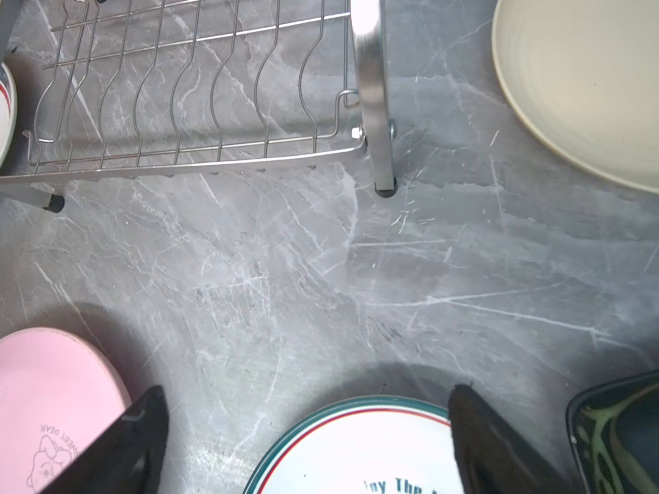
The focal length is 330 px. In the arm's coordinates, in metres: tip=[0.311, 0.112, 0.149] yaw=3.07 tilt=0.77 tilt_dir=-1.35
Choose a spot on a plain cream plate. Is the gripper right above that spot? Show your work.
Plain cream plate: at (644, 32)
Spot straight below the gripper: (361, 346)
Gap right in the image: about 0.193 m
Gap up in the image: about 0.184 m
Image right, in the arm's axes = (cos(yaw), sin(yaw)) = (cos(3.07), sin(3.07)) = (-0.997, 0.072)
Image up, in the arm's axes = (-sin(yaw), cos(yaw)) = (-0.072, -0.997)
Move = gap right * image right + gap up * image up = 0.193 * (-0.997, 0.072) + 0.184 * (-0.072, -0.997) = (-0.206, -0.170) m
Goal = tip + move = (0.311, 0.112) + (-0.206, -0.170) = (0.105, -0.058) m
Length of the move = sqrt((-0.206)^2 + (-0.170)^2) = 0.267 m
Lined up (within 0.02 m)? 0.267 >= 0.02, so no
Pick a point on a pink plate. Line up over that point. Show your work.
Pink plate: at (39, 393)
Spot straight below the gripper: (361, 346)
Gap right in the image: about -0.269 m
Gap up in the image: about -0.039 m
Image right, in the arm's axes = (cos(yaw), sin(yaw)) = (cos(3.07), sin(3.07)) = (-0.997, 0.072)
Image up, in the arm's axes = (-sin(yaw), cos(yaw)) = (-0.072, -0.997)
Move = gap right * image right + gap up * image up = -0.269 * (-0.997, 0.072) + (-0.039) * (-0.072, -0.997) = (0.271, 0.020) m
Goal = tip + move = (0.311, 0.112) + (0.271, 0.020) = (0.582, 0.132) m
Length of the move = sqrt(0.271^2 + 0.020^2) = 0.272 m
Lined up already (within 0.02 m)? 0.272 >= 0.02, so no
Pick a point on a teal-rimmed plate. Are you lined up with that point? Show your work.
Teal-rimmed plate: at (363, 459)
Spot straight below the gripper: (361, 346)
Gap right in the image: about -0.001 m
Gap up in the image: about -0.059 m
Image right, in the arm's axes = (cos(yaw), sin(yaw)) = (cos(3.07), sin(3.07)) = (-0.997, 0.072)
Image up, in the arm's axes = (-sin(yaw), cos(yaw)) = (-0.072, -0.997)
Move = gap right * image right + gap up * image up = -0.001 * (-0.997, 0.072) + (-0.059) * (-0.072, -0.997) = (0.005, 0.059) m
Goal = tip + move = (0.311, 0.112) + (0.005, 0.059) = (0.316, 0.171) m
Length of the move = sqrt(0.005^2 + 0.059^2) = 0.059 m
Lined up (within 0.02 m)? 0.059 >= 0.02, so no
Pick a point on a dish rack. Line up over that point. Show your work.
Dish rack: at (201, 71)
Spot straight below the gripper: (361, 346)
Gap right in the image: about -0.138 m
Gap up in the image: about 0.226 m
Image right, in the arm's axes = (cos(yaw), sin(yaw)) = (cos(3.07), sin(3.07)) = (-0.997, 0.072)
Image up, in the arm's axes = (-sin(yaw), cos(yaw)) = (-0.072, -0.997)
Move = gap right * image right + gap up * image up = -0.138 * (-0.997, 0.072) + 0.226 * (-0.072, -0.997) = (0.121, -0.235) m
Goal = tip + move = (0.311, 0.112) + (0.121, -0.235) = (0.432, -0.123) m
Length of the move = sqrt(0.121^2 + (-0.235)^2) = 0.264 m
Lined up already (within 0.02 m)? 0.264 >= 0.02, so no
